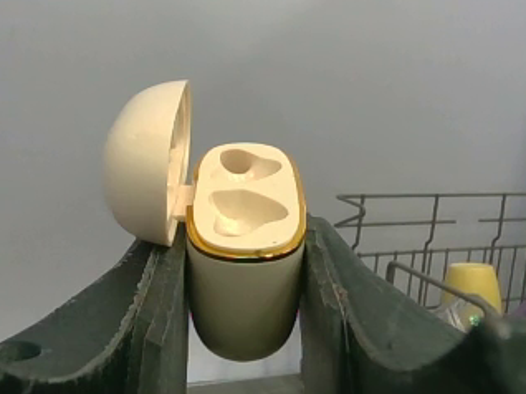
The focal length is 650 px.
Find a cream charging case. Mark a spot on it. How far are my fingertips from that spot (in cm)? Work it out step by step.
Where the fingertips would meet: pixel (246, 230), depth ≈ 14.9 cm
Cream charging case: pixel (243, 209), depth ≈ 12.6 cm
Forward = object depth − fingertip depth = 12.6 − 14.9 = -2.3 cm
Right of the fingertips ≈ 0.0 cm
Down from the fingertips ≈ -0.7 cm
Total distance = √(forward² + right² + down²) = √((-2.3)² + 0.0² + (-0.7)²) = 2.4 cm
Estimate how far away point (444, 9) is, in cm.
88.0
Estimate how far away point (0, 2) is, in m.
0.647
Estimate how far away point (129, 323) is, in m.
0.084
